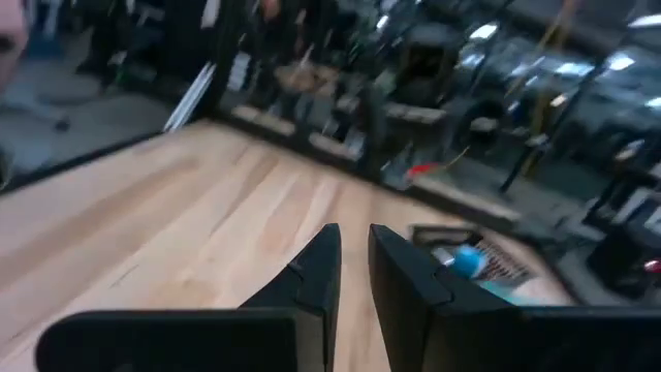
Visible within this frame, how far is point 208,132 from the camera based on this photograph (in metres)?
0.638

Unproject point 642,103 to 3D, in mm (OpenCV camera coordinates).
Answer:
(3753, -942, 3965)

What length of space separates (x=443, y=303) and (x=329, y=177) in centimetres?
58.8

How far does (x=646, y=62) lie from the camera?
3838mm

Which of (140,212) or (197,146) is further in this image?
(197,146)

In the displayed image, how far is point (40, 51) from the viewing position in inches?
96.32

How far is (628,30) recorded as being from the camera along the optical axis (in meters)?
3.774

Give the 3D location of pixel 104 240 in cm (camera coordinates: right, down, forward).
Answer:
(-21.2, 5.4, 31.5)

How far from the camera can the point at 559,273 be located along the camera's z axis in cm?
59.4

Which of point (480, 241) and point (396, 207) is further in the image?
point (396, 207)

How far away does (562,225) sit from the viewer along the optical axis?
12.021 feet

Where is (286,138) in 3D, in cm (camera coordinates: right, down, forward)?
(-8.8, -9.2, 70.2)

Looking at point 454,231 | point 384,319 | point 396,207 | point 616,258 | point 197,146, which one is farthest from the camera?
point 616,258

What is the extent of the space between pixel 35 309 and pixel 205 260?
0.132 meters

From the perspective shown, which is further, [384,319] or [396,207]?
[396,207]

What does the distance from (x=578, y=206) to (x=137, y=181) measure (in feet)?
17.132

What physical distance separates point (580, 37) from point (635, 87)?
0.893 m

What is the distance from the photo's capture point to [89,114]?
2194 millimetres

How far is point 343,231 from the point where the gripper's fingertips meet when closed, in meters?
0.383

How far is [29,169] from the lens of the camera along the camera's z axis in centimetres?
36.3

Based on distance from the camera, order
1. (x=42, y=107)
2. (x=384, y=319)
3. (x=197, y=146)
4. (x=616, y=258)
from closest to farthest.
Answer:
(x=384, y=319) < (x=197, y=146) < (x=42, y=107) < (x=616, y=258)

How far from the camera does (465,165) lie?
15.556 ft

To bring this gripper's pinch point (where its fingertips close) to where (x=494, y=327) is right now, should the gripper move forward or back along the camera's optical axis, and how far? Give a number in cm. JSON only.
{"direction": "back", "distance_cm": 6.5}

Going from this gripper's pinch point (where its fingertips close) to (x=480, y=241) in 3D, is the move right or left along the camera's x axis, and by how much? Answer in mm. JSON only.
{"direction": "right", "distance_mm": 226}

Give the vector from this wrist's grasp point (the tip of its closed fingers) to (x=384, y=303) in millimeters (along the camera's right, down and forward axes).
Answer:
(4, 13, -21)

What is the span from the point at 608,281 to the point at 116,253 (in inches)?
141.42

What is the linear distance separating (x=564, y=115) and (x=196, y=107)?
4.840m
